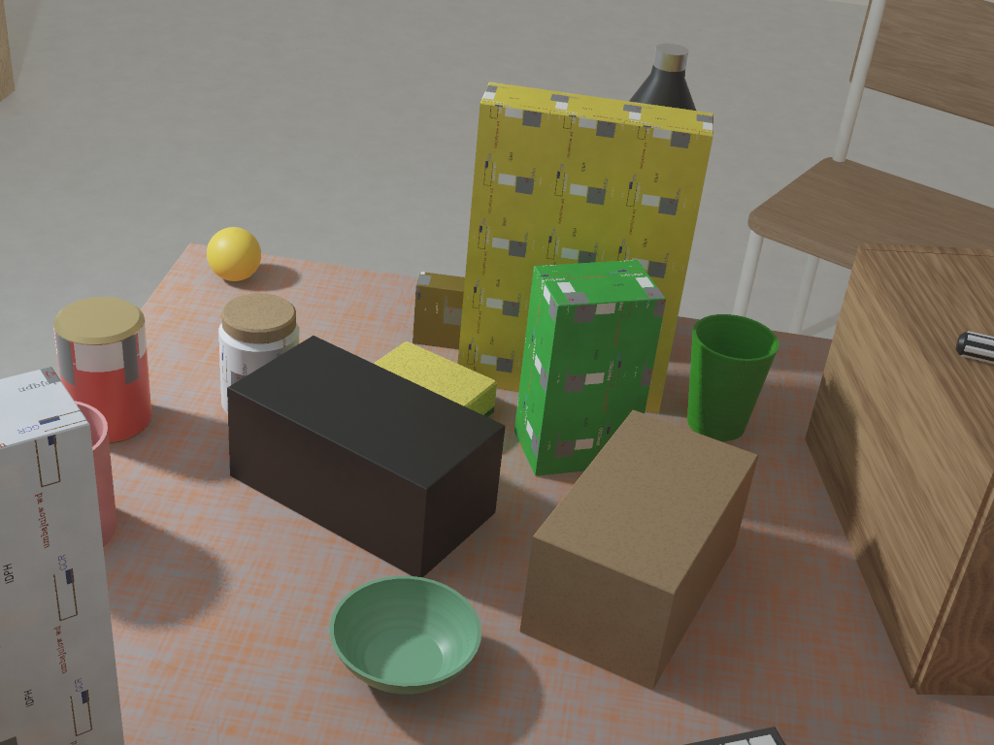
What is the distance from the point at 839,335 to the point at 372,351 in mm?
450

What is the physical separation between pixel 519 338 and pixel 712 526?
328 millimetres

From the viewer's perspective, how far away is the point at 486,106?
1.09m

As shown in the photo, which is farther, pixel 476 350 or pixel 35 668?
pixel 476 350

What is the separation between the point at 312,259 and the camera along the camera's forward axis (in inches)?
122.78

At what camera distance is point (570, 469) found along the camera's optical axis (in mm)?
1146

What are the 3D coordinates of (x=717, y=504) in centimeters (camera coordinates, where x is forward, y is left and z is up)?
(97.5, -16.7, -10.0)

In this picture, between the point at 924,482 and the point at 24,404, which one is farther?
the point at 924,482

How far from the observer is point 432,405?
1.05 meters

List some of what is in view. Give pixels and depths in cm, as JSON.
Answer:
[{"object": "box", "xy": [365, 453], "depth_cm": 99.4}]

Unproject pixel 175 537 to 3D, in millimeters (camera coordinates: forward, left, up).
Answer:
(1034, 258, -133)

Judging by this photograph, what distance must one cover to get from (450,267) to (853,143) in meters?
1.58

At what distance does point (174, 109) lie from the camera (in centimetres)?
378.2

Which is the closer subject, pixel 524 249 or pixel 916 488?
pixel 916 488

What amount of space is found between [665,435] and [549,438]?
119 millimetres

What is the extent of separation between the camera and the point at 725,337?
1.22 metres

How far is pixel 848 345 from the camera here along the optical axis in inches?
44.14

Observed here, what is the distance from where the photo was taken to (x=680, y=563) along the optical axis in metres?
0.92
